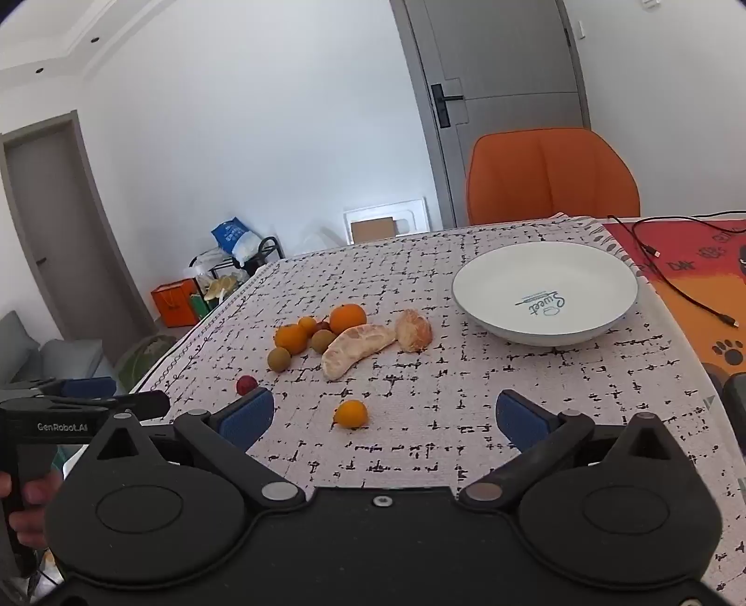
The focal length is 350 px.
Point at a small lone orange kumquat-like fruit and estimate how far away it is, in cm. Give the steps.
Position in the image: (350, 413)
Edges: (351, 399), (351, 429)
Size in the image = 429 - 399 = 30 px
Actual size ~ 2.5 cm
Depth = focal length * actual size / size in the image = 350 * 2.5 / 30 = 29.2 cm
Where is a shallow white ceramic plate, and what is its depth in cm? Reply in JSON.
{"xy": [494, 275], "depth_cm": 41.2}
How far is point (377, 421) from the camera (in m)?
0.281
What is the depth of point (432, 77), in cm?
145.8
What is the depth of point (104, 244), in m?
2.058
